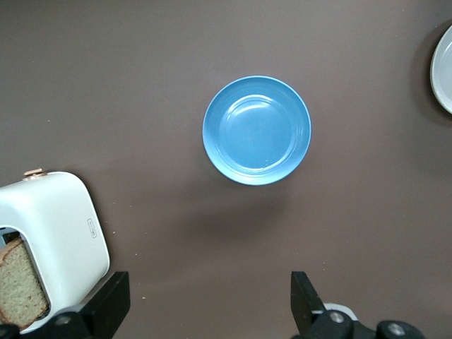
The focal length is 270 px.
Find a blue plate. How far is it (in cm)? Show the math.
Location: (256, 131)
Edge pixels: (256, 75), (256, 185)
Size in the image = 185 - 75 = 110 px
Actual size: about 19.9 cm
Depth = focal length * actual size / size in the image = 270 * 19.9 / 110 = 48.8 cm
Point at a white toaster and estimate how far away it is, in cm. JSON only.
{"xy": [61, 234], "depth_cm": 42.7}
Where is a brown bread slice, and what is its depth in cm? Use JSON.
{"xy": [18, 282], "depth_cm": 37.0}
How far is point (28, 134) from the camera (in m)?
0.521
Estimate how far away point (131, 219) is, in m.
0.554
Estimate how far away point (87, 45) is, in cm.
49.4
